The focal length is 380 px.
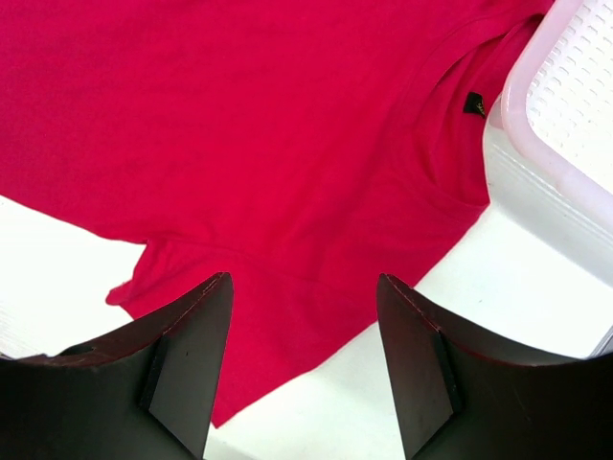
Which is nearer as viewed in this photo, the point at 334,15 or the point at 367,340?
the point at 334,15

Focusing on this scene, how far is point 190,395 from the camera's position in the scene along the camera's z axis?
3.81 inches

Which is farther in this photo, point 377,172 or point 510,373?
point 377,172

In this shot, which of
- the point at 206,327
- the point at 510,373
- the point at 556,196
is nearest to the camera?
the point at 510,373

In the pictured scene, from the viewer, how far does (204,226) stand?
1.030ft

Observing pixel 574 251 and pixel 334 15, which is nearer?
pixel 334 15

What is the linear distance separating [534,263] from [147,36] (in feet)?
1.228

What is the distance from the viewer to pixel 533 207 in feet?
1.060

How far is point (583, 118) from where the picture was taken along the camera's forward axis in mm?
310

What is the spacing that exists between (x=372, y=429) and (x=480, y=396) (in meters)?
0.334

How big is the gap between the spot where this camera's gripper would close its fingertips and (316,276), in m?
0.175

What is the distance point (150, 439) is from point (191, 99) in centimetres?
27.5

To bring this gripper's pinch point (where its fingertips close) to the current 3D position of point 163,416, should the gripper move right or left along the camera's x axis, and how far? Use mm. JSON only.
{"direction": "left", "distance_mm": 30}

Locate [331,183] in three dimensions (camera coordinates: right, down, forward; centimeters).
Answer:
(2.4, -3.7, 31.3)

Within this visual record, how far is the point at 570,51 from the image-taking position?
0.299 m

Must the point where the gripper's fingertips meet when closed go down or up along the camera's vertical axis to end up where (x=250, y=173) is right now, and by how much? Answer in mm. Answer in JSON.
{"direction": "up", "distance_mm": 65}

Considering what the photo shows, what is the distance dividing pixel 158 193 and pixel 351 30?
20.2 centimetres

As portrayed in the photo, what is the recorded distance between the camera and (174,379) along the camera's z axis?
86 mm

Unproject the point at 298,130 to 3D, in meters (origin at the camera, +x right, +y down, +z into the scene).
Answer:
(-0.004, -0.079, 0.306)

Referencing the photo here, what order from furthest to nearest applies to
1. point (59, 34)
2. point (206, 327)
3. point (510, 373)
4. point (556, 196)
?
point (556, 196) > point (59, 34) > point (206, 327) > point (510, 373)

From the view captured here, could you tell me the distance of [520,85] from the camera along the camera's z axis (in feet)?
0.683

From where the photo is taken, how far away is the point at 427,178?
0.313 metres

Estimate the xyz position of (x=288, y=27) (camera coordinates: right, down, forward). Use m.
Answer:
(-0.011, -0.158, 0.294)

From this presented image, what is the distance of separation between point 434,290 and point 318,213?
12.4 centimetres

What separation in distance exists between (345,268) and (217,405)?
17.1 cm

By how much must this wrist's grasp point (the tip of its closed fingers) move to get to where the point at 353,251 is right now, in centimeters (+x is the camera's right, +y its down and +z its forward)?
(4.3, -0.1, 17.2)

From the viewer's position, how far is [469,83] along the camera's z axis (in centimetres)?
29.7
